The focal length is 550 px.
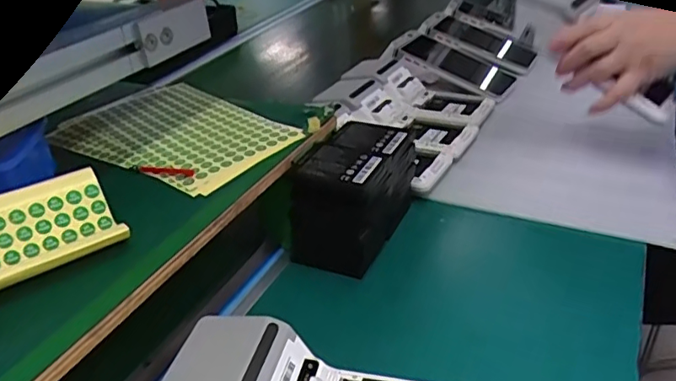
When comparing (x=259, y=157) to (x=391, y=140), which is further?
(x=391, y=140)

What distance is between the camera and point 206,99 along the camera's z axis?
23.44 inches

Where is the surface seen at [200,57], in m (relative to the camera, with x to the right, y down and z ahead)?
(-0.293, -0.282, 1.174)

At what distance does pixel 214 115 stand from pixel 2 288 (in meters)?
0.264

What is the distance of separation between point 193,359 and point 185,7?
0.318 m

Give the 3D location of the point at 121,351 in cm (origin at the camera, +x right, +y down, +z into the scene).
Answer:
(-18.2, 13.6, 46.5)

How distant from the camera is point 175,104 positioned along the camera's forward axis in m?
0.593

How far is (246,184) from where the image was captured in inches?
17.68

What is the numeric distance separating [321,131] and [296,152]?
45 mm

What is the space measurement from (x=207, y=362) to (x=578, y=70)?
499 millimetres

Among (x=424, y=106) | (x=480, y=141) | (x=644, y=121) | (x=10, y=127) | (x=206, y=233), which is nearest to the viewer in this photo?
(x=206, y=233)

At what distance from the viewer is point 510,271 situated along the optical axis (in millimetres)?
573

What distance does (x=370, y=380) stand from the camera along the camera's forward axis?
1.246 feet

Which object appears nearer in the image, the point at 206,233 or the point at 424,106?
the point at 206,233

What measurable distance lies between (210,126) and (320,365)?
0.272 m

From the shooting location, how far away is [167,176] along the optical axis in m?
0.458

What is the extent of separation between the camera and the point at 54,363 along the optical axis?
305 mm

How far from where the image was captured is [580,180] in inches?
24.30

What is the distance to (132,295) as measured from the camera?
0.345m

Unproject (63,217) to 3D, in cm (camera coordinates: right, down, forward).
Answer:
(-18.8, 1.8, 37.9)

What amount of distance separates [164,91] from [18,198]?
0.283 metres

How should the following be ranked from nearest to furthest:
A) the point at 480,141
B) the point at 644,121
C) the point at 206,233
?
the point at 206,233 → the point at 644,121 → the point at 480,141

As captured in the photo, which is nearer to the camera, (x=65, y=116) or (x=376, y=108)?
(x=65, y=116)
